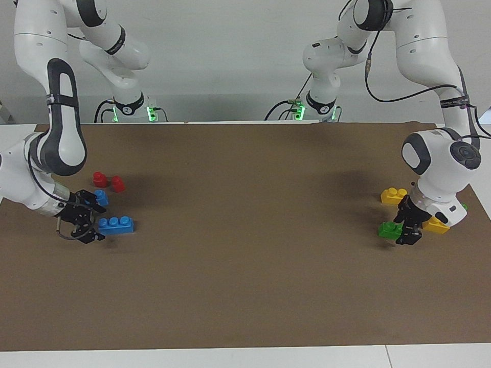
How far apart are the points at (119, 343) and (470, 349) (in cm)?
88.7
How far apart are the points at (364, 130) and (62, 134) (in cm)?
105.9
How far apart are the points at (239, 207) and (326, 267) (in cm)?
31.8
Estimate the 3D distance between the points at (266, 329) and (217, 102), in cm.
145.3
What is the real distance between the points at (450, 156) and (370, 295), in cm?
41.7
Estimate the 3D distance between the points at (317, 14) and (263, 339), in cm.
147.2
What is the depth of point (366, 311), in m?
0.84
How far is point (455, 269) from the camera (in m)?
0.92
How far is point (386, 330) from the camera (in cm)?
81.0
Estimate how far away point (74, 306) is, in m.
0.84
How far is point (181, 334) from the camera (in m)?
0.80
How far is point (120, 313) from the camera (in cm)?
82.7
